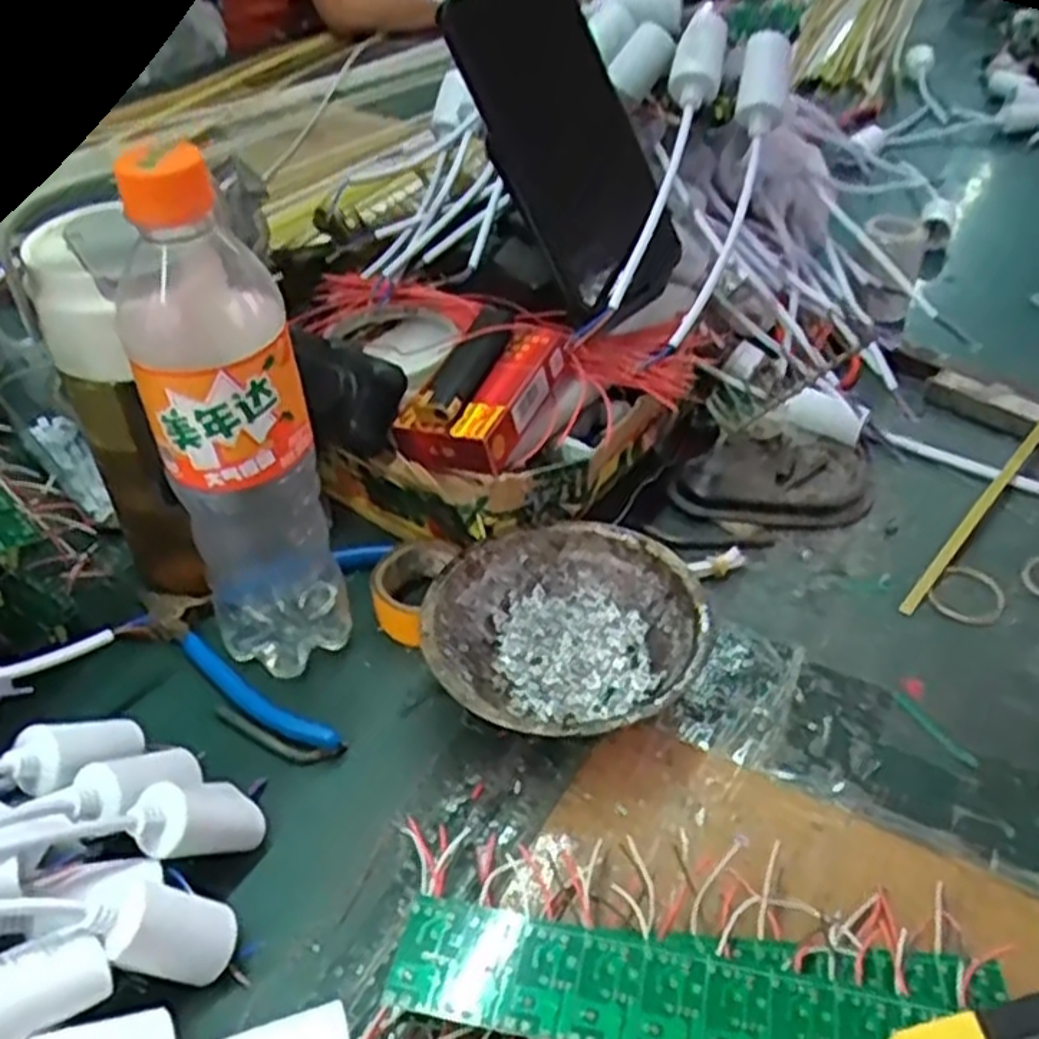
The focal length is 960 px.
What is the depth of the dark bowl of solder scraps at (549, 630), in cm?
44.4
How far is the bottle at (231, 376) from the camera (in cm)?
40.7
